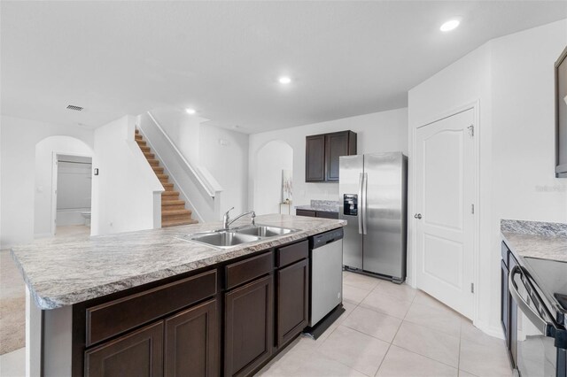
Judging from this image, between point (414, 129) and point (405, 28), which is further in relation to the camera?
point (414, 129)

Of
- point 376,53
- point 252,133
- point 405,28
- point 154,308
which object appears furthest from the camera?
point 252,133

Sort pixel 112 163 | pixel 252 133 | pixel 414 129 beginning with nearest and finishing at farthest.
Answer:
pixel 414 129 < pixel 112 163 < pixel 252 133

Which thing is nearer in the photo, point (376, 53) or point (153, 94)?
point (376, 53)

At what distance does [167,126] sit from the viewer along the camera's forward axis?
5.84 metres

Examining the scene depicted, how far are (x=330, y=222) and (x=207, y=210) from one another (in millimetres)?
3003

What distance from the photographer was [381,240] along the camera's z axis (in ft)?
11.8

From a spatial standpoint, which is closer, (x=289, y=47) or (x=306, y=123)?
(x=289, y=47)

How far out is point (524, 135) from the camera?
7.05ft

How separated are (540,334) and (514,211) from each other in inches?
55.2

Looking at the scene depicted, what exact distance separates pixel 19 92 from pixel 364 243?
5.21m

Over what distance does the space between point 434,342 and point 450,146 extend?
1.89 m

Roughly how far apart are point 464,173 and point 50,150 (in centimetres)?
872

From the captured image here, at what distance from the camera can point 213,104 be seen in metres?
4.07

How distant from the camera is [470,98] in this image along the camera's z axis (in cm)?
247

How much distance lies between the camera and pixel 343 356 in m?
2.00

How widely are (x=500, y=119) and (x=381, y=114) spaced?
7.33 ft

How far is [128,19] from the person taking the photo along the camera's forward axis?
197cm

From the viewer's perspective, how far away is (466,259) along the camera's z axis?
8.37ft

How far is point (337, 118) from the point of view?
4.81 meters

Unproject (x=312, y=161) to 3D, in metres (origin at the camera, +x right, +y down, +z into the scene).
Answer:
(0.54, -0.50, 4.82)

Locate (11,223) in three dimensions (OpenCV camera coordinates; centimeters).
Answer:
(-510, 66, 486)

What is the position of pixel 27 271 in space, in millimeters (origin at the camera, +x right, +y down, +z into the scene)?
(-1078, 349, 1091)
